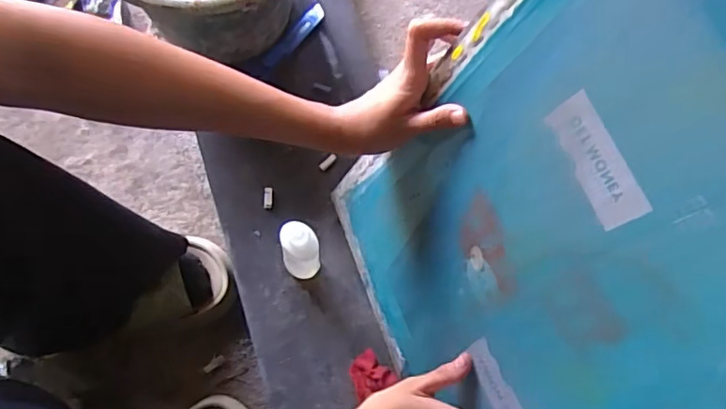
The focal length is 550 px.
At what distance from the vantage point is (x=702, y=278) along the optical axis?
26.3 centimetres

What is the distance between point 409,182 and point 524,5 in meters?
0.175

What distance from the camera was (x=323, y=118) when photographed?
408 millimetres

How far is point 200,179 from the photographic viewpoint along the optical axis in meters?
0.666

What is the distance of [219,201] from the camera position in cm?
59.2

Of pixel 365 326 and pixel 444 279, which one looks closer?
pixel 444 279

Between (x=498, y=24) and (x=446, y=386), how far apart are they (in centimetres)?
26.7

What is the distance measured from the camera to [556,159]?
326 millimetres

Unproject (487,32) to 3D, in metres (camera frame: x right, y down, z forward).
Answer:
(0.079, -0.110, 0.353)

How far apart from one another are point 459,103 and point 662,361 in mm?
201

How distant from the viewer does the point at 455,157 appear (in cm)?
40.4

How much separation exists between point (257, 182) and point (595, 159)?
15.10 inches

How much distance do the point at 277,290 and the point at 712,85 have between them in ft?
1.374

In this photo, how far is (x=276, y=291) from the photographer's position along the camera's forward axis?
55.7 centimetres

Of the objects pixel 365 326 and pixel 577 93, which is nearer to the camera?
pixel 577 93

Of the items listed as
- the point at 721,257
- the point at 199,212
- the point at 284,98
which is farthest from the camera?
the point at 199,212

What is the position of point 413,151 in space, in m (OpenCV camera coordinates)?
(0.040, -0.043, 0.445)

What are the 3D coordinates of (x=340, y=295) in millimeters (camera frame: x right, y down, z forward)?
(-22, 93, 560)

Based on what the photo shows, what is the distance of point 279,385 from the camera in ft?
1.715

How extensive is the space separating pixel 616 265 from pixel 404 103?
0.182 metres

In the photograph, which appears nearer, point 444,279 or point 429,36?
point 429,36

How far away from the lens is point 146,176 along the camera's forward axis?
2.201ft

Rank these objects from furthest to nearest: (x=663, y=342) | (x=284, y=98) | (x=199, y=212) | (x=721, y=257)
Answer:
(x=199, y=212) > (x=284, y=98) > (x=663, y=342) > (x=721, y=257)
